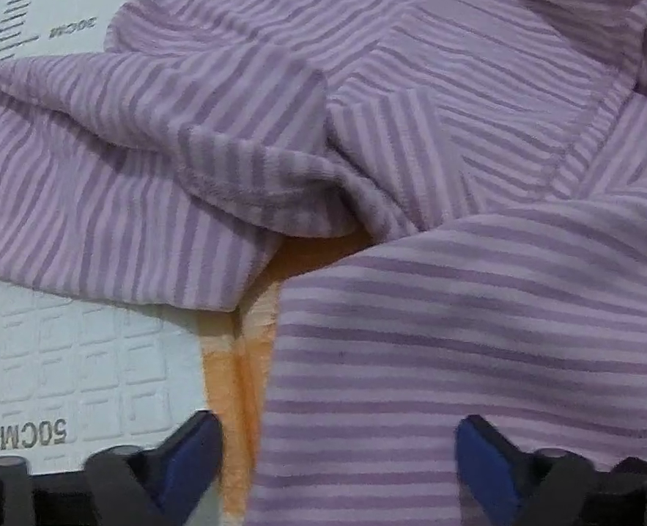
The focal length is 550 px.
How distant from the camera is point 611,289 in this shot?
0.553ft

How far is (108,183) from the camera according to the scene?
0.199 meters

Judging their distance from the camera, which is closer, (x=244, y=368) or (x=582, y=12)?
(x=244, y=368)

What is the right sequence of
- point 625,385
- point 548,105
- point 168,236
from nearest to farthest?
point 625,385, point 168,236, point 548,105

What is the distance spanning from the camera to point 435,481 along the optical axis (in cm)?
14.8

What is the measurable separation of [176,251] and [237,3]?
152 millimetres

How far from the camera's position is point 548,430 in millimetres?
157

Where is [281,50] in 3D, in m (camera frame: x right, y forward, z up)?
(-0.015, 0.177, 0.073)

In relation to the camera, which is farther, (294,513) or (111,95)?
(111,95)

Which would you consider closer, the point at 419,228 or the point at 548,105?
the point at 419,228

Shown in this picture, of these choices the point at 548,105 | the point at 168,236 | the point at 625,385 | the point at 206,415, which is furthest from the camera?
the point at 548,105

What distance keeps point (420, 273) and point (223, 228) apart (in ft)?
0.214

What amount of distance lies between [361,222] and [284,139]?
0.125 feet

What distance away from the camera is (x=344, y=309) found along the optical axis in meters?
0.158

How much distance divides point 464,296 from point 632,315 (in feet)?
0.218

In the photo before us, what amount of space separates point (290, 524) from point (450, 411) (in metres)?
0.058

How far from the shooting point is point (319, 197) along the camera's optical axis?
0.545ft

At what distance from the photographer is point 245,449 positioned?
0.160 meters

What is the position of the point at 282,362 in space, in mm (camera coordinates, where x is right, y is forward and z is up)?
(-12, 158, -29)

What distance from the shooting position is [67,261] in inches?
7.42

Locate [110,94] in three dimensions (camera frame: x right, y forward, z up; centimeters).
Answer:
(-7.5, 17.5, 5.9)

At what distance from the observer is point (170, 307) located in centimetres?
18.3

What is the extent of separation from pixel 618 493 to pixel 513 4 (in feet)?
0.861
